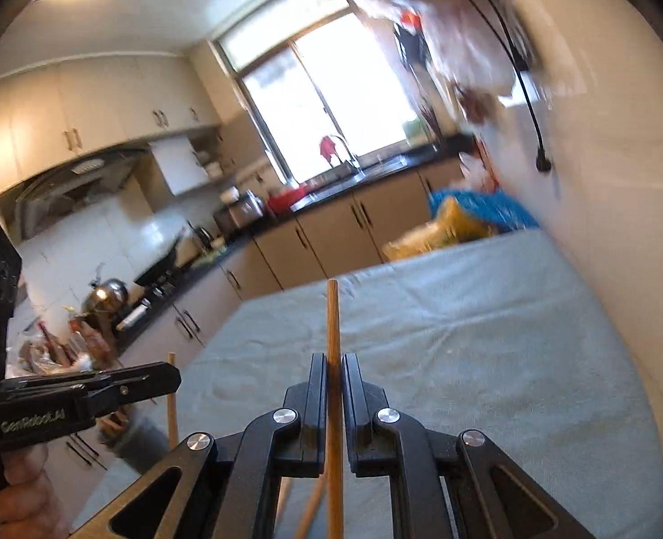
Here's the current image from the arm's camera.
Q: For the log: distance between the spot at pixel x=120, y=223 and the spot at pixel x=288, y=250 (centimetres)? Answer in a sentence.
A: Taking depth into account, the spot at pixel x=120, y=223 and the spot at pixel x=288, y=250 are 116 cm apart.
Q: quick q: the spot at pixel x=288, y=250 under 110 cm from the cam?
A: no
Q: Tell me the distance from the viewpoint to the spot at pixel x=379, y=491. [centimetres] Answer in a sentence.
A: The camera is separated from the spot at pixel x=379, y=491 by 16 cm.
